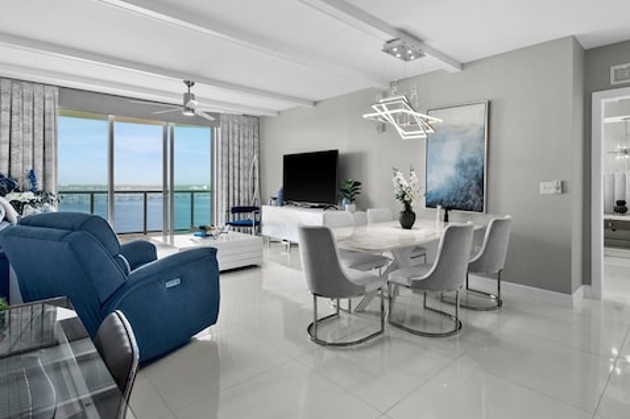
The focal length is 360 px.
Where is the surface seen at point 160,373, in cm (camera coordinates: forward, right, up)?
(239, -94, -100)

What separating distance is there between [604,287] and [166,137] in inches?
281

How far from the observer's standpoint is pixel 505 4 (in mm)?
2636

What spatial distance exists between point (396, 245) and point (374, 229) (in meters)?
0.95

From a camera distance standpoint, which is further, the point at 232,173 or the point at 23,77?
the point at 232,173

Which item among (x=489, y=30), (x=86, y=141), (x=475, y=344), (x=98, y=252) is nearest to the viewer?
(x=98, y=252)

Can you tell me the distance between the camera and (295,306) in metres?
3.54

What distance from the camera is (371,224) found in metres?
4.08

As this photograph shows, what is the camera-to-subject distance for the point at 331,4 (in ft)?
8.52

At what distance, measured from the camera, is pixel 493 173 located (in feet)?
12.6

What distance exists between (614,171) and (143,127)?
9.63 metres

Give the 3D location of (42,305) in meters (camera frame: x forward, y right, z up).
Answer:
(1.71, -1.17, -0.41)

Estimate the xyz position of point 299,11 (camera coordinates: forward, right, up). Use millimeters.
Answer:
(2939, -120, 1686)

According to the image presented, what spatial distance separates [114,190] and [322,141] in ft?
11.9

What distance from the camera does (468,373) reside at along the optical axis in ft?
7.32

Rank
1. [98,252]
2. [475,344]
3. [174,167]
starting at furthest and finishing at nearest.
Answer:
[174,167] → [475,344] → [98,252]

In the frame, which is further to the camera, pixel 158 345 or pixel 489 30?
pixel 489 30

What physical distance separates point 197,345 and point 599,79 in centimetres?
454

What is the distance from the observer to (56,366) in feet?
3.91

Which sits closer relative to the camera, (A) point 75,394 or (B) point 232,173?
(A) point 75,394

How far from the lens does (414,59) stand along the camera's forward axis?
3851 millimetres

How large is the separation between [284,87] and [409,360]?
444 cm

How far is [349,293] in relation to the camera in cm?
262
